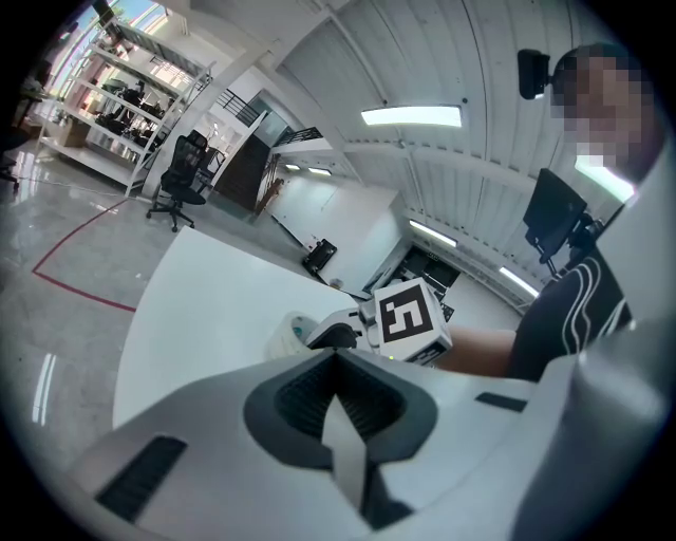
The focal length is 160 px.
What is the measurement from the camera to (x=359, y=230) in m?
3.608

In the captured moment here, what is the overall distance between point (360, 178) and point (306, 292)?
12.977 ft

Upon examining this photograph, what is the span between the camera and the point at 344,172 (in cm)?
419.4

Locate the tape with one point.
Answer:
(282,336)

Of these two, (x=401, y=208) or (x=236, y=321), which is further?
(x=401, y=208)

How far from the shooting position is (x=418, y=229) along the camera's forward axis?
153.79 inches

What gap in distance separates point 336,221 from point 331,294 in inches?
141.16

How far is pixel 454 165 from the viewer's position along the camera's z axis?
1.516m

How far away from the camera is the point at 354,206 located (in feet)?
12.670

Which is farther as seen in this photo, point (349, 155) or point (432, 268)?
point (432, 268)

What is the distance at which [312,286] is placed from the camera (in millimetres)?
633

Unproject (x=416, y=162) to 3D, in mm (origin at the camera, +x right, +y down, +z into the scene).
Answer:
(1291, -1780, 2175)

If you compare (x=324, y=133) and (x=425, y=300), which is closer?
(x=425, y=300)

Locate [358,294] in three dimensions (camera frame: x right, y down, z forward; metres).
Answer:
(0.583, 0.693, 4.497)

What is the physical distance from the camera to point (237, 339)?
0.213 meters

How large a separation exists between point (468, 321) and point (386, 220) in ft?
11.100

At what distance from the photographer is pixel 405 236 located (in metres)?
4.277

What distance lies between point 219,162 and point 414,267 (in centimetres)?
740.8
